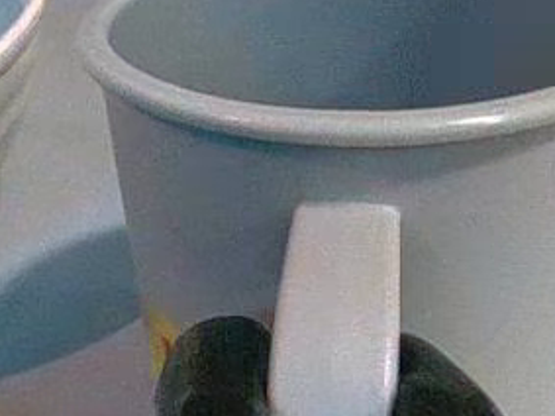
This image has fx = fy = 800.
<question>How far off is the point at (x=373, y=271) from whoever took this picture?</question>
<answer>8.5 cm</answer>
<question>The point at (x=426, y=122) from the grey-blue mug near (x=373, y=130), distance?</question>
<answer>0.6 cm</answer>
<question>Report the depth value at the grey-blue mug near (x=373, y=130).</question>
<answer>9.0 cm</answer>
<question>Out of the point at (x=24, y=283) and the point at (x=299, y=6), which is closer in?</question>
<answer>the point at (x=299, y=6)</answer>
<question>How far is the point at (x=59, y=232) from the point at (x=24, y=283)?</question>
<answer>1.9 cm</answer>
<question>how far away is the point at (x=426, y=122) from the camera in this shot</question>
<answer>9.0 cm</answer>
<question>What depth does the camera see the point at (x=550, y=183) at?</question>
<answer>10.3 cm</answer>
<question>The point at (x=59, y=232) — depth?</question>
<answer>21.3 cm</answer>
